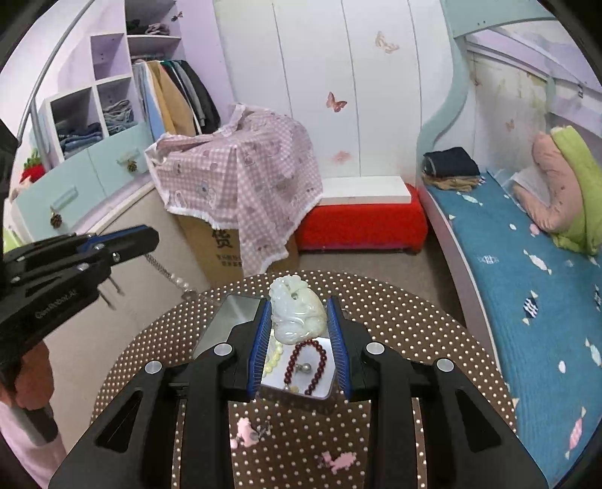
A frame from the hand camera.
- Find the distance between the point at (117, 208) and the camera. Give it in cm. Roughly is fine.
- Somewhere near 73 centimetres.
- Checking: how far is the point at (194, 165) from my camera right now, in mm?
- Maybe 780 millimetres.
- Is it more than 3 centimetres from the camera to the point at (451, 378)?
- yes
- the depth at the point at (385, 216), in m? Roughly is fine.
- Somewhere near 1.20 metres.
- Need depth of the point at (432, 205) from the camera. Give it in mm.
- That's 1091 millimetres.
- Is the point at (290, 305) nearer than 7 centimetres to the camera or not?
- no
